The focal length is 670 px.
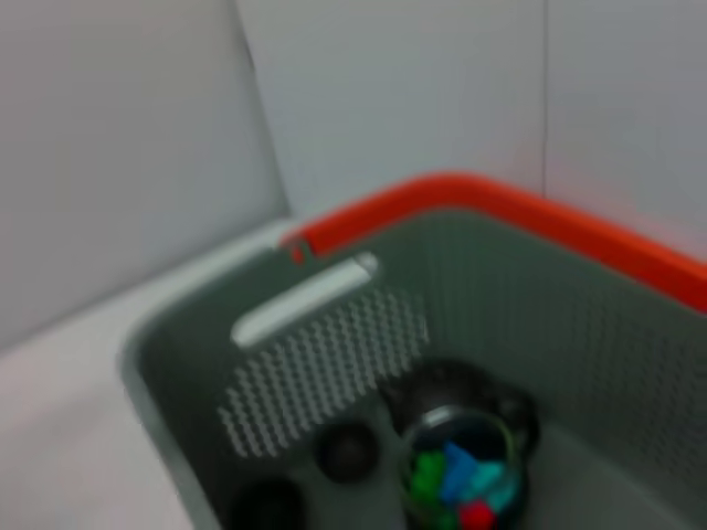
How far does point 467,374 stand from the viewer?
0.493 m

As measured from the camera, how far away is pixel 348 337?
0.489m

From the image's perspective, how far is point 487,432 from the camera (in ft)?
1.395

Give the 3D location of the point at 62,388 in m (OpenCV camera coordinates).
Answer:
(-0.277, 0.111, 0.627)

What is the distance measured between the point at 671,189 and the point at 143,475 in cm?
43.0

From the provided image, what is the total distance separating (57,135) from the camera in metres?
0.637

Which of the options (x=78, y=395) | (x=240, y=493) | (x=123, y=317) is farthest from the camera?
(x=123, y=317)

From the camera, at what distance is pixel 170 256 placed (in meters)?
0.762

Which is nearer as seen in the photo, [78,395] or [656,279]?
[656,279]

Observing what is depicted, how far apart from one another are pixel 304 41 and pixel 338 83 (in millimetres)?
53

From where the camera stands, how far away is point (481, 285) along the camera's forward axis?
48.8 cm

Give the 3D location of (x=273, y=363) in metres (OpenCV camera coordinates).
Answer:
(-0.060, 0.066, 0.458)

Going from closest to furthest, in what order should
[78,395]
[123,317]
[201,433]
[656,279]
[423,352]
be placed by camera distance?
[656,279] < [201,433] < [423,352] < [78,395] < [123,317]

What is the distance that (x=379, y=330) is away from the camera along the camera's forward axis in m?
0.503

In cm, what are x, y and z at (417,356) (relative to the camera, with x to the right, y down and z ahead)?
(4.5, 7.1, 53.7)

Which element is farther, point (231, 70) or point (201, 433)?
point (231, 70)

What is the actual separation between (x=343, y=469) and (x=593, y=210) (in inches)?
9.93

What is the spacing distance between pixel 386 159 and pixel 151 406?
31.9 cm

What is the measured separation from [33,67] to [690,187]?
1.784 ft

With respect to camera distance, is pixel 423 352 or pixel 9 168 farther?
pixel 9 168

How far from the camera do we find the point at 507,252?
451 millimetres

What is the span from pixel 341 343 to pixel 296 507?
117mm

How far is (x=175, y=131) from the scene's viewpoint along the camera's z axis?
2.313ft
